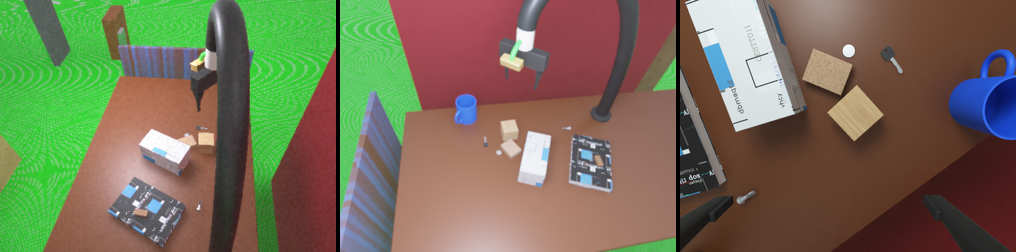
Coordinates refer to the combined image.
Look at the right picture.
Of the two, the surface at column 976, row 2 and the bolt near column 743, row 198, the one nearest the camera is the surface at column 976, row 2.
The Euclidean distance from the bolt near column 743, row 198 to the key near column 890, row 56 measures 0.36 metres.
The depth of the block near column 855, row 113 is 0.32 metres.
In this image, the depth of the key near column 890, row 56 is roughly 0.36 metres.
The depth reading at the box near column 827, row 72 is 0.35 metres.
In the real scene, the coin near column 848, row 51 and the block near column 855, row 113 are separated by 0.11 metres, point to point.
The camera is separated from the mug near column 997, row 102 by 0.37 metres.
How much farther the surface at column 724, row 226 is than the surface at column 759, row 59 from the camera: 0.13 metres.
